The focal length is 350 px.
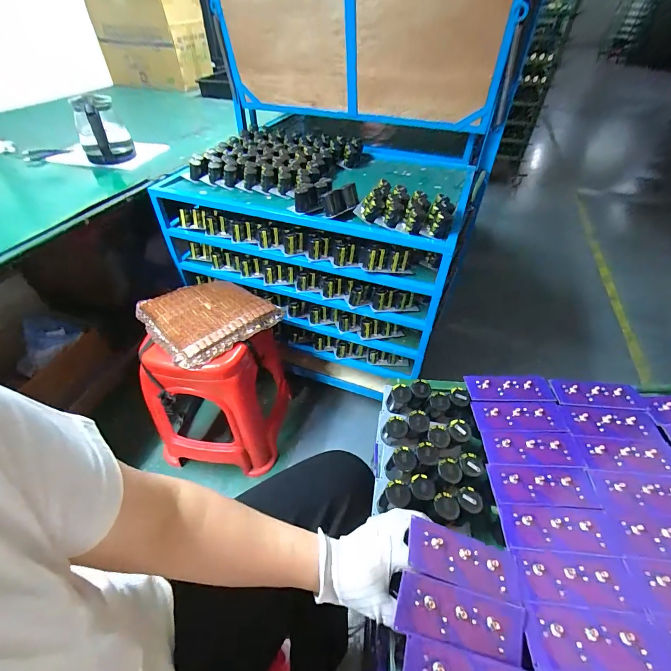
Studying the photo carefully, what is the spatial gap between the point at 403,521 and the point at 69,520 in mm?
330

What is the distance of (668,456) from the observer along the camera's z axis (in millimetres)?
509

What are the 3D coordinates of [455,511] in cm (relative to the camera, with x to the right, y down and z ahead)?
(15.5, 22.6, 44.5)

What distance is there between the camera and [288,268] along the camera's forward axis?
1036 mm

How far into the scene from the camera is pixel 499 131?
1.058 m

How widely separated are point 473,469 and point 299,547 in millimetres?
263

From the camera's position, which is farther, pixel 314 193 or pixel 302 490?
pixel 314 193

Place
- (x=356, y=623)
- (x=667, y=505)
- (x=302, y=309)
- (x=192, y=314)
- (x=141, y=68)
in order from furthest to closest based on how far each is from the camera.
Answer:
(x=141, y=68)
(x=302, y=309)
(x=192, y=314)
(x=356, y=623)
(x=667, y=505)

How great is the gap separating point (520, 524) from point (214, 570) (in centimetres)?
37.1

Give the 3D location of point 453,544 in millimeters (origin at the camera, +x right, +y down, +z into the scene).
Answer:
(136, 240, 397)

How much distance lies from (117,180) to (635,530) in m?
1.504

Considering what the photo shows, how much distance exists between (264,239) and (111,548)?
2.675 feet

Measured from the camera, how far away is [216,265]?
3.636ft

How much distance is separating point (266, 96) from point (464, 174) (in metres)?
0.764

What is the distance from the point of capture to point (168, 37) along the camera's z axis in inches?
78.49

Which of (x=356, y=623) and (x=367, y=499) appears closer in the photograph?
(x=367, y=499)

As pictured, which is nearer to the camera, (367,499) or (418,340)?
(367,499)

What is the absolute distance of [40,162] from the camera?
119.7 cm

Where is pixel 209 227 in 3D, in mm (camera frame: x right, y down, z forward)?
(-383, -329, 1049)

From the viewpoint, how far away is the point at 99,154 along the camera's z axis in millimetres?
1091

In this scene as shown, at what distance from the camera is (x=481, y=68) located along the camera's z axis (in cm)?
103.0

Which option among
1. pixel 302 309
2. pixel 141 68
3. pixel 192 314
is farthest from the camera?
pixel 141 68

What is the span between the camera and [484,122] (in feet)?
3.456
